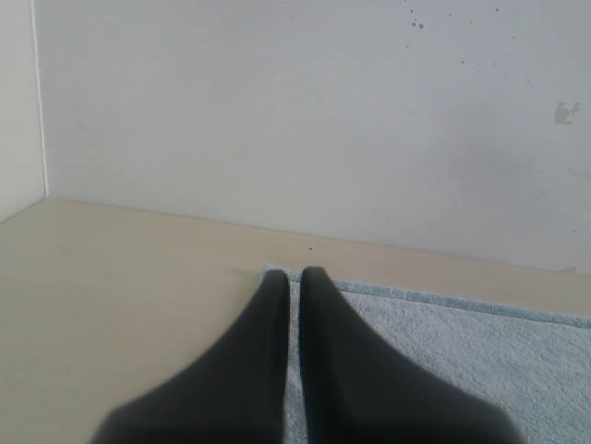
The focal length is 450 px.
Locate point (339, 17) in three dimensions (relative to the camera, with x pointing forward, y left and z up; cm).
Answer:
(59.6, -6.0, 24.0)

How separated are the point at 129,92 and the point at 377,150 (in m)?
0.36

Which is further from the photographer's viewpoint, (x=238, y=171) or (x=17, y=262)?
(x=238, y=171)

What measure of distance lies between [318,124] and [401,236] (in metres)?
0.21

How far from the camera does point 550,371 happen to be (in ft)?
1.50

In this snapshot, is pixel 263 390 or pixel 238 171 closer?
pixel 263 390

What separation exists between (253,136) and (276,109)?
52 millimetres

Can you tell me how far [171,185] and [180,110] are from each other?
11.7 cm

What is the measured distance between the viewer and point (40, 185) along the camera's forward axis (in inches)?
27.88

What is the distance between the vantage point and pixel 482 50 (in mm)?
594

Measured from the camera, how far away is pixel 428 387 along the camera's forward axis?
0.209 feet

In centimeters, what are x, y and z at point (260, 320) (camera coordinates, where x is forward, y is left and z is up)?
(8.7, 0.6, -2.3)

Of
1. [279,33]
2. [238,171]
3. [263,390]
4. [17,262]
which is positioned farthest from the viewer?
[238,171]

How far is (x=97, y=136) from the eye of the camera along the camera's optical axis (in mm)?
682

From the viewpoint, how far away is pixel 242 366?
2.76 inches

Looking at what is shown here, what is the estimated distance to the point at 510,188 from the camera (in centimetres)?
64.9

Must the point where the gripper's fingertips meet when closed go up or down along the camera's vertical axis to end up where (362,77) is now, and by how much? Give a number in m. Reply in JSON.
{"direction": "up", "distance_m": 0.200}

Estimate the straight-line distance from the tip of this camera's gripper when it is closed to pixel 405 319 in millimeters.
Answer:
421

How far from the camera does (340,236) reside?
2.293 feet

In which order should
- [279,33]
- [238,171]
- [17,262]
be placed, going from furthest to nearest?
[238,171] > [279,33] > [17,262]

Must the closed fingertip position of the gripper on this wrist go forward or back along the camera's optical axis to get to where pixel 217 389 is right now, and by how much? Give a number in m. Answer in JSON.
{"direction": "back", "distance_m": 0.057}

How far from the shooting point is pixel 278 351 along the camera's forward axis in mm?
77

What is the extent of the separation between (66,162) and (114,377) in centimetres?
42.5

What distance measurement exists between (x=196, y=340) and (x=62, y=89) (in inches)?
17.30

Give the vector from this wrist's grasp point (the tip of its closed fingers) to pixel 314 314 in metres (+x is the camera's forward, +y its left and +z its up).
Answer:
(-0.029, -0.003, 0.009)

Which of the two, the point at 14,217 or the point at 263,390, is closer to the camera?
the point at 263,390

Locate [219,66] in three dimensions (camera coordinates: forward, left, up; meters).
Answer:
(0.629, 0.102, 0.186)
